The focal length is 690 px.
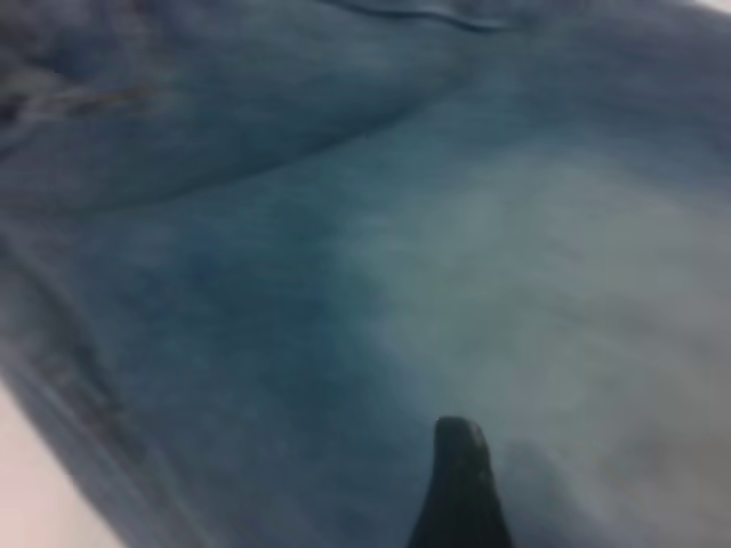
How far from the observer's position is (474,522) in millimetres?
91

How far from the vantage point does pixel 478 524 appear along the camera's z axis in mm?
91

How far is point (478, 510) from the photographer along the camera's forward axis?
94 mm

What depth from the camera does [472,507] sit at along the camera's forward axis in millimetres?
95

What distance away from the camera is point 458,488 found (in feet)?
0.326
